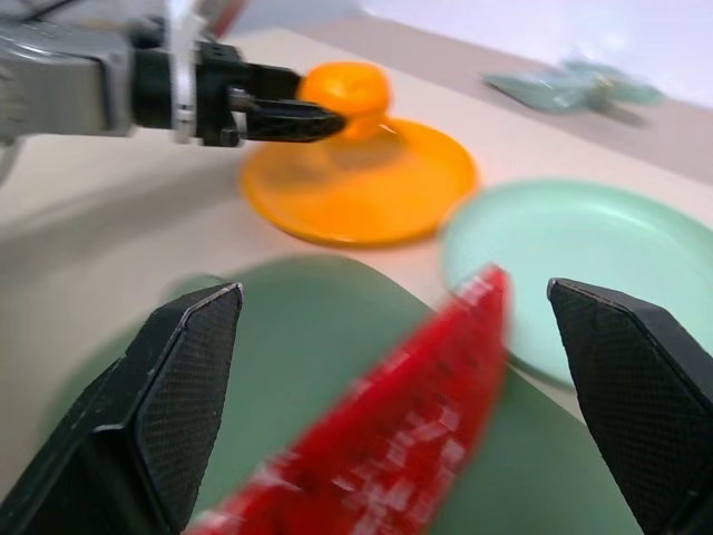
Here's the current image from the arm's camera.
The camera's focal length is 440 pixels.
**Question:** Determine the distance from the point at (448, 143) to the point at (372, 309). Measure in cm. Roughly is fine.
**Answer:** Best guess: 21 cm.

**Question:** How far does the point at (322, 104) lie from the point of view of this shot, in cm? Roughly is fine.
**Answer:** Roughly 34 cm from the viewpoint.

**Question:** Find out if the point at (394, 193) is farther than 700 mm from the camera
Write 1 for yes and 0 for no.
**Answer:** 0

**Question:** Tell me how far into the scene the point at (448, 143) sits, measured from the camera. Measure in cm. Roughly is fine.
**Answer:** I'd estimate 40 cm.

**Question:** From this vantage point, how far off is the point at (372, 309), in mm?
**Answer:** 272 mm.

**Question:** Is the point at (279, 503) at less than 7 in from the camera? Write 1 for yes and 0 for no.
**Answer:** 1

